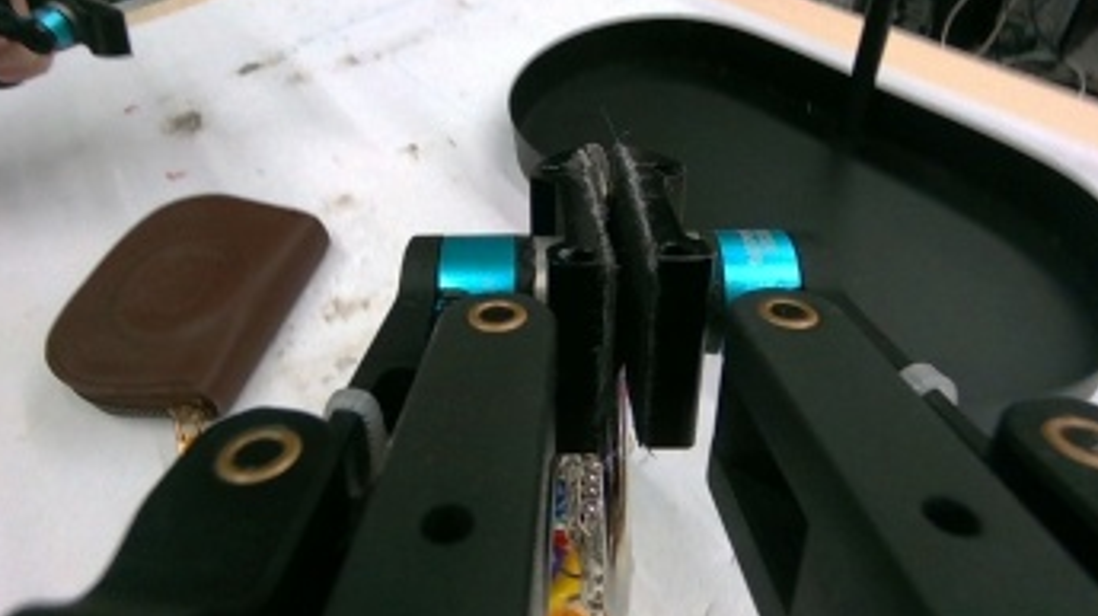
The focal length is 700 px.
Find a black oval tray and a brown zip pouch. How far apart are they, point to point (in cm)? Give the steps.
Black oval tray: at (981, 253), depth ~ 29.6 cm
Brown zip pouch: at (167, 323), depth ~ 27.6 cm
Difference across the image ~ 33.9 cm
Depth difference = 29.6 - 27.6 = 2.0 cm
Straight-line distance = sqrt(difference across the image**2 + depth difference**2) = sqrt(33.9**2 + 2.0**2) = 34.0 cm
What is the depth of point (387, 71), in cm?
45.4
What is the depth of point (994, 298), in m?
0.28
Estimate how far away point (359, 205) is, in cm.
35.9
